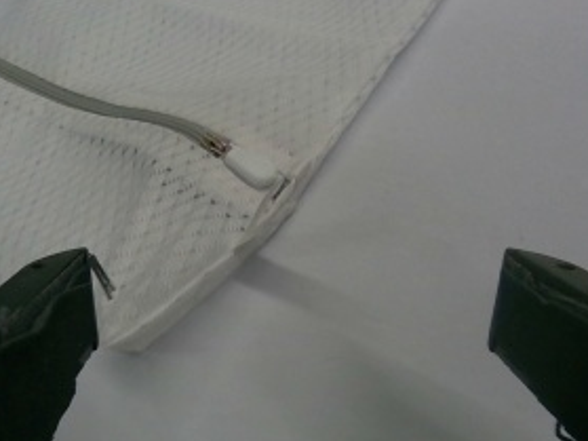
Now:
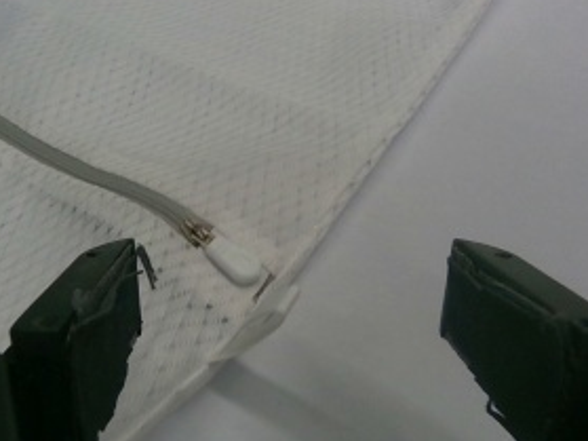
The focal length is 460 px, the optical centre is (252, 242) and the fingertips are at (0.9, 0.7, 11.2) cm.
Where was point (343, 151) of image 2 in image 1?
[348, 70]
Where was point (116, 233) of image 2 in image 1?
[142, 154]
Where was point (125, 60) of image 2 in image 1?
[139, 12]
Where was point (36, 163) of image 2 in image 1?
[64, 108]
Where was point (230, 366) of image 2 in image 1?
[252, 258]
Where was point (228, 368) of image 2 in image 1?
[251, 260]
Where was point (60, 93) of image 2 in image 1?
[81, 47]
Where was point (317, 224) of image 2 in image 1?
[327, 134]
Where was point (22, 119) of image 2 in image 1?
[48, 72]
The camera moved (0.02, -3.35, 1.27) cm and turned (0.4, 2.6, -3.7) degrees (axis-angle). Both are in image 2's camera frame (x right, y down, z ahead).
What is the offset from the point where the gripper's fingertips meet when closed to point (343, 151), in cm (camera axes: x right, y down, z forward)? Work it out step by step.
In image 1: (348, 70)
Lens distortion: small
Without the rotation = (348, 70) rotated by (-0.4, -2.6, 3.7) degrees = (337, 81)
Disparity in y = 81 − 151 = -70 px
Pixels from centre = 81 − 242 = -161 px
Depth = (focal length × move down − pixels from centre × move ahead) ÷ disparity = (460 × (-3.35) − (-161) × 1.27) ÷ (-70) = (-1541 − (-204.47)) ÷ (-70) = -1336.53 ÷ (-70) = 19.1 cm
Right of the camera = (x − centre x) × depth ÷ focal length = (343 − 252) × 19.1 ÷ 460 = 3.8 cm
Down from the camera = (y − centre y) × depth ÷ focal length = (151 − 242) × 19.1 ÷ 460 = -3.8 cm
Offset = (right, down, depth) − fingertips = (3.8, -3.8, 19.1) − (0.9, 0.7, 11.2) = (2.9, -4.5, 7.9) cm
Would closing now pinch that exact spot? no
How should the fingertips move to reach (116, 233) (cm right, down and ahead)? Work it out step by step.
In image 1: (142, 154)
Lens distortion: small
Without the rotation = (142, 154) rotated by (-0.4, -2.6, 3.7) degrees = (126, 149)
Disparity in y = 149 − 233 = -84 px
Pixels from centre = 149 − 242 = -93 px
Depth = (focal length × move down − pixels from centre × move ahead) ÷ disparity = (460 × (-3.35) − (-93) × 1.27) ÷ (-84) = (-1541 − (-118.11)) ÷ (-84) = -1422.89 ÷ (-84) = 16.9 cm
Right of the camera = (x − centre x) × depth ÷ focal length = (116 − 252) × 16.9 ÷ 460 = -5.0 cm
Down from the camera = (y − centre y) × depth ÷ focal length = (233 − 242) × 16.9 ÷ 460 = -0.3 cm
Offset = (right, down, depth) − fingertips = (-5.0, -0.3, 16.9) − (0.9, 0.7, 11.2) = (-5.9, -1.0, 5.7) cm
Would closing now pinch that exact spot? no
